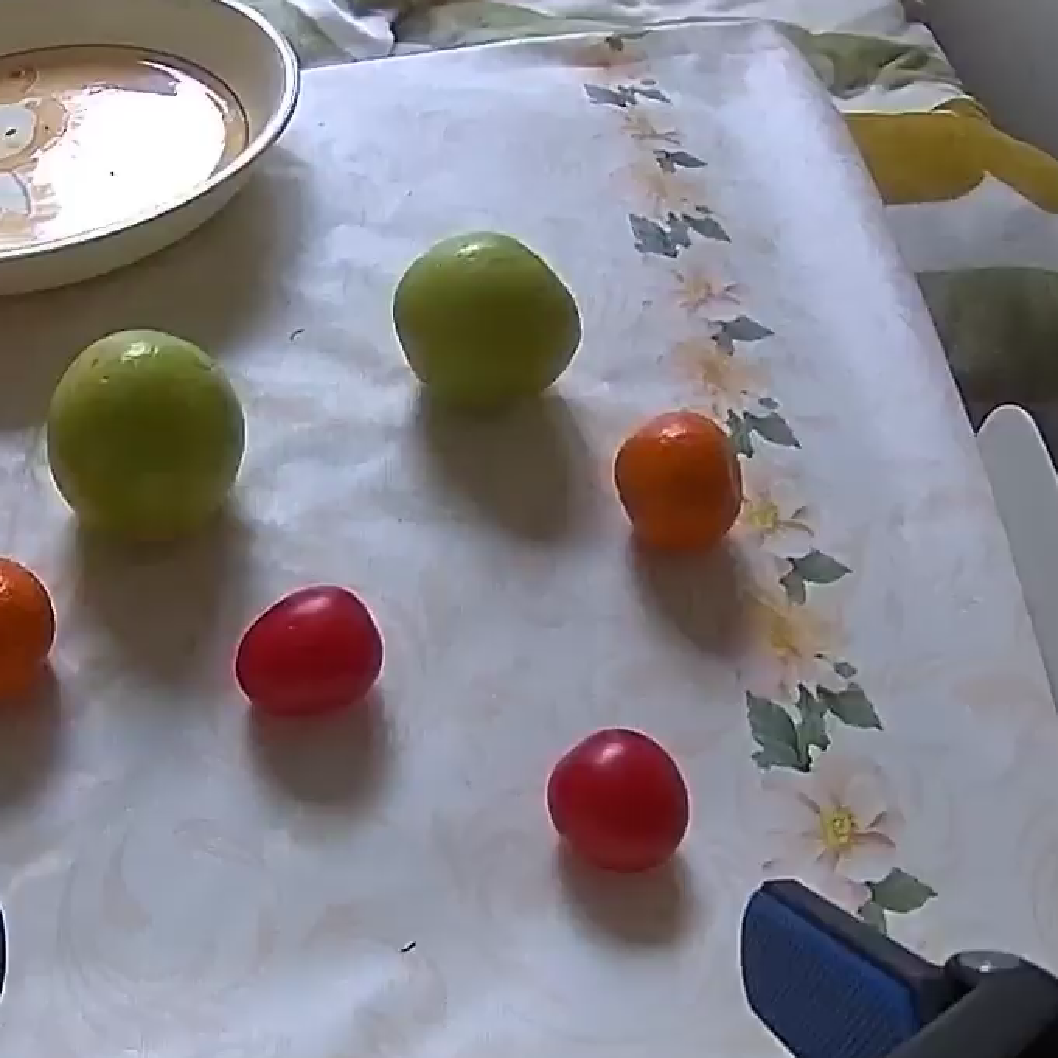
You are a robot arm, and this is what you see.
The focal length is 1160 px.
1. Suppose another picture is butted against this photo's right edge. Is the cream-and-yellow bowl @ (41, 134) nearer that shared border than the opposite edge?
no
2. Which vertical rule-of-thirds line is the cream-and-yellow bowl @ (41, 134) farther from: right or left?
right
